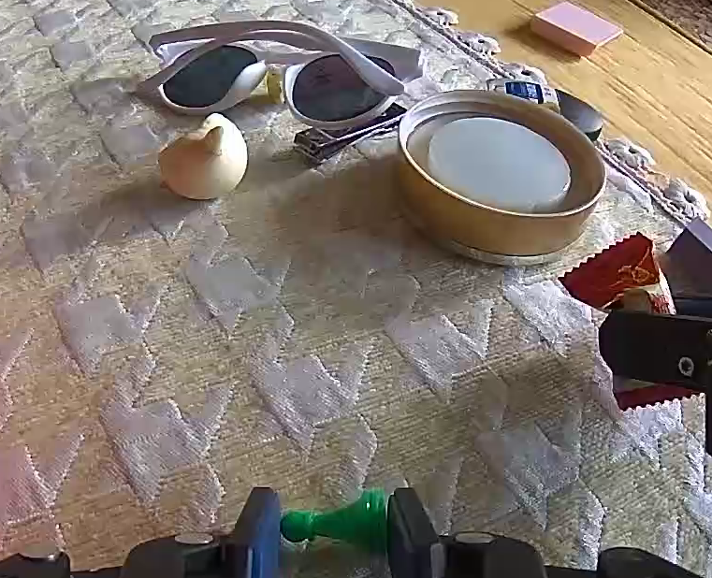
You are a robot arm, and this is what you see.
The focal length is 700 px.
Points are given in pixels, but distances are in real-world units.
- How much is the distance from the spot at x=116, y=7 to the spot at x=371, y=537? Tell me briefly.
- My estimate is 12.6 inches.
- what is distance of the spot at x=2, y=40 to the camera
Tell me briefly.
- Around 12.6 inches.
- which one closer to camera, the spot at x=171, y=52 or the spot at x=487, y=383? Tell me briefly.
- The spot at x=487, y=383.
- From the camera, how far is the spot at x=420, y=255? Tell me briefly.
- Roughly 9.3 inches.
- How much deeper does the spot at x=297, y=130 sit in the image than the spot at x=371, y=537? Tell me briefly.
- Roughly 4.8 inches farther from the camera.
